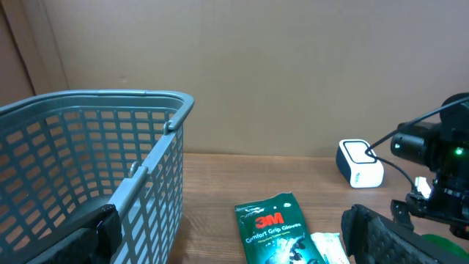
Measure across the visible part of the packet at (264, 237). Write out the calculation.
Physical size ≈ 12.8 cm
Opposite edges: (242, 243), (306, 227)
Size in the image = √((306 - 242)² + (243 - 227)²) = 66 px
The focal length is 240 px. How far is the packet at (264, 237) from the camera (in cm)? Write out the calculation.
Distance from the camera = focal length × physical size / size in the image = 240 × 12.8 / 66 = 46.5 cm
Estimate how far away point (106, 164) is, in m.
0.539
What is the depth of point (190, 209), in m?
0.562
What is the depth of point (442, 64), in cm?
62.8
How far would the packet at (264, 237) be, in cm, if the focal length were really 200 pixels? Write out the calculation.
Distance from the camera = focal length × physical size / size in the image = 200 × 12.8 / 66 = 38.8 cm
